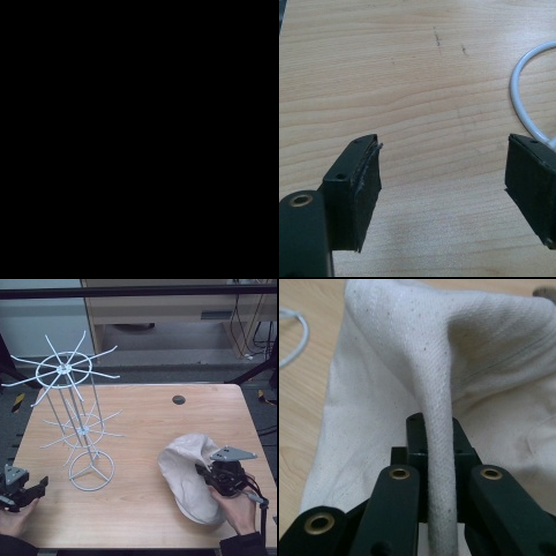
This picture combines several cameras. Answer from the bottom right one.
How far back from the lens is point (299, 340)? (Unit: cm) around 32.2 cm
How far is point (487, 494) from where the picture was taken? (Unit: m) around 0.063 m
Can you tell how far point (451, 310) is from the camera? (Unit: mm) around 90 mm
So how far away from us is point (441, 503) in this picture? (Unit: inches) around 3.0 in
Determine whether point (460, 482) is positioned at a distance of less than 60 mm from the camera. no
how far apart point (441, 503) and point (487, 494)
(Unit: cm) around 1.8 cm
